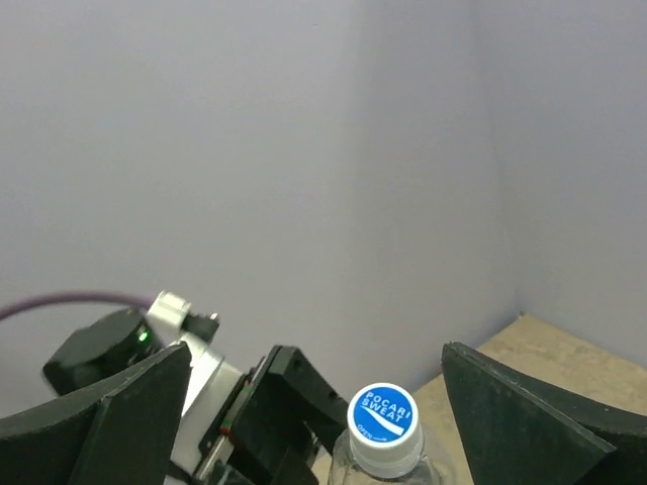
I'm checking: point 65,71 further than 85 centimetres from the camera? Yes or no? No
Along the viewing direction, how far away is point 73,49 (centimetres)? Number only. 55.0
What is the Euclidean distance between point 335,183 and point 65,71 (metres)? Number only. 0.411
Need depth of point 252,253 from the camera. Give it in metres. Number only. 0.712
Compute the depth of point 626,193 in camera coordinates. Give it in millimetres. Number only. 663
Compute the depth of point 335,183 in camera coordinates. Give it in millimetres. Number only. 740
